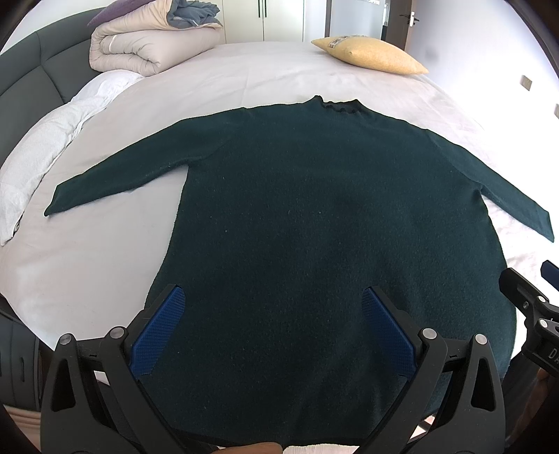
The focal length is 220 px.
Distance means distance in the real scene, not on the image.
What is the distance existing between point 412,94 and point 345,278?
2.876 feet

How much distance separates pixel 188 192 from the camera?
0.986 feet

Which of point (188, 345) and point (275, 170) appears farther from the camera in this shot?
point (275, 170)

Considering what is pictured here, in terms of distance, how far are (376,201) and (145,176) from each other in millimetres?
395

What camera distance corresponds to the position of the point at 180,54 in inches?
35.33

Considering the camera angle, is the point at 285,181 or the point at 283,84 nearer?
the point at 285,181

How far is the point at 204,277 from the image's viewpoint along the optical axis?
23.1 cm

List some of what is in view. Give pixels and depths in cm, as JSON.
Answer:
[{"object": "dark green sweater", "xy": [314, 217], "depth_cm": 27.3}, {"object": "bed", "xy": [105, 251], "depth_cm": 27.6}]

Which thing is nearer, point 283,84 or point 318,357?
point 318,357

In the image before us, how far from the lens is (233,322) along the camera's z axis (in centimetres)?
20.3

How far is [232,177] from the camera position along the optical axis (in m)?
0.31

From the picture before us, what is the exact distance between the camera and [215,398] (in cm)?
15.6

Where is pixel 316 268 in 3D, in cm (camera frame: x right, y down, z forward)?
(4.9, 4.5, 23.5)

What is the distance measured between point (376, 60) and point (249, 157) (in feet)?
2.91

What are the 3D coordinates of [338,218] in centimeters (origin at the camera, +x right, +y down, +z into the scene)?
(8.5, -1.3, 27.1)

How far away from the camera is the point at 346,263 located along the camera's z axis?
236 mm

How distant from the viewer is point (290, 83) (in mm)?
631

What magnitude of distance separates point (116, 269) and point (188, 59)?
1474 mm
